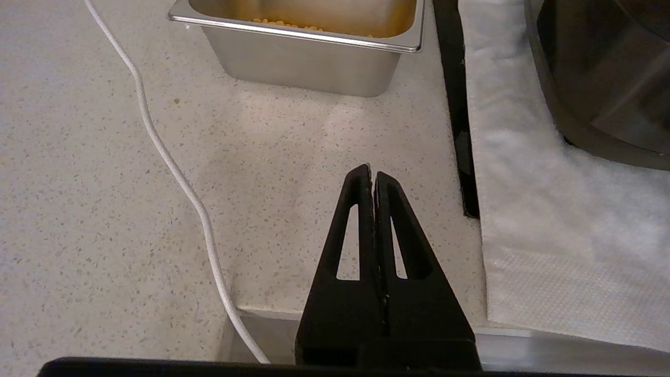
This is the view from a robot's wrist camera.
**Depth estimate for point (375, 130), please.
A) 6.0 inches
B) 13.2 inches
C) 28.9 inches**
B) 13.2 inches

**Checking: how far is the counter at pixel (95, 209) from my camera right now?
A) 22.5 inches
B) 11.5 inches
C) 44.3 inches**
B) 11.5 inches

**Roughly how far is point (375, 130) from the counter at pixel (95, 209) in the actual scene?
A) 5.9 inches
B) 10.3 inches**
B) 10.3 inches

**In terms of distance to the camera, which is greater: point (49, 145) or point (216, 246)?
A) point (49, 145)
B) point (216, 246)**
A) point (49, 145)

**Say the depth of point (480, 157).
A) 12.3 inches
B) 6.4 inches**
A) 12.3 inches

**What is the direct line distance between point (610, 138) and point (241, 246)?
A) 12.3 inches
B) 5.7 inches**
A) 12.3 inches

